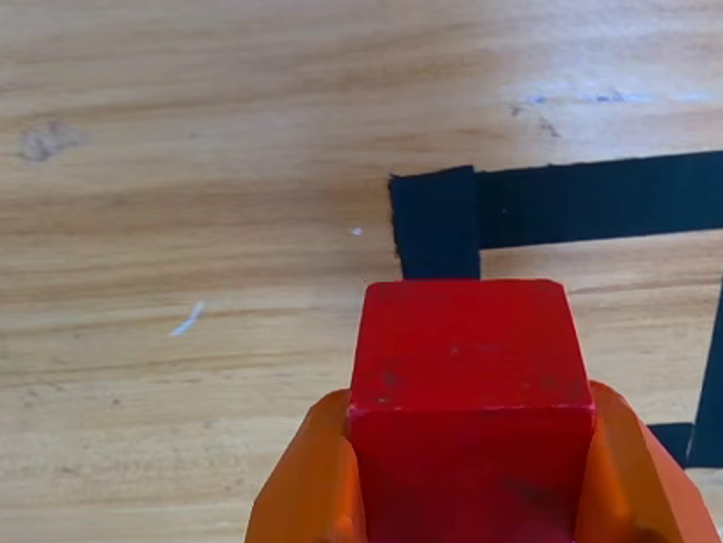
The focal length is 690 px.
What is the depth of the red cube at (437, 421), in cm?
11.3
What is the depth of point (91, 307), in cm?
18.3
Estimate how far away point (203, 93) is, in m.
0.151
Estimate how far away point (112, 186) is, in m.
0.163
